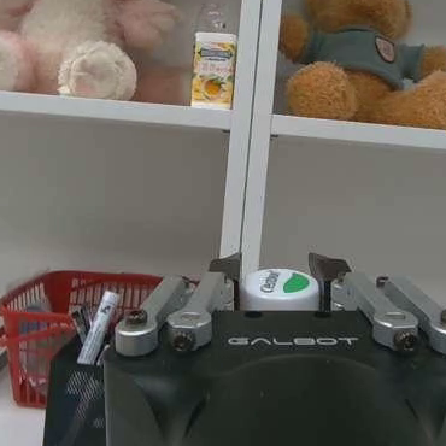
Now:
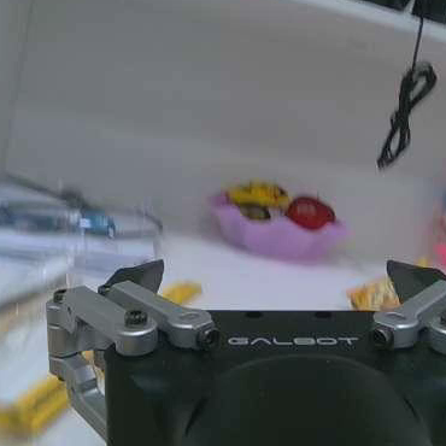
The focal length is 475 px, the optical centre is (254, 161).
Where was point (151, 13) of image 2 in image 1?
[383, 157]
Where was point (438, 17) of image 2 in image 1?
out of view
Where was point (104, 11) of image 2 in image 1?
[334, 162]
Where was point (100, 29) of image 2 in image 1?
[332, 181]
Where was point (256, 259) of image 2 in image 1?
out of view
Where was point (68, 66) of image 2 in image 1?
[302, 224]
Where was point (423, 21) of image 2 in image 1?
out of view
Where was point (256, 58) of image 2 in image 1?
out of view
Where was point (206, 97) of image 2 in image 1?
out of view
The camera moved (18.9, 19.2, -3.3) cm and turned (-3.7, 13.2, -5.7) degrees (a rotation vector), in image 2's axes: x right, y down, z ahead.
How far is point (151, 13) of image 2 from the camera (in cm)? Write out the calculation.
Match in image 1: (383, 157)
Lens distortion: small
Without the rotation = (383, 157) rotated by (3.7, -13.2, 5.7) degrees = (272, 134)
Shift in x = 272 - 151 = 121 px
Pixels from centre = 272 - 254 = 18 px
Depth = (focal length * move right - pixels from centre * move ahead) / shift = (475 * 18.9 - 18 * (-3.3)) / 121 = (8977.5 - (-59.4)) / 121 = 9036.9 / 121 = 74.7 cm
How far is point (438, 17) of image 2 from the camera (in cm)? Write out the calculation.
Match in image 1: out of view, so can't triangulate
Estimated depth ≈ 62.8 cm
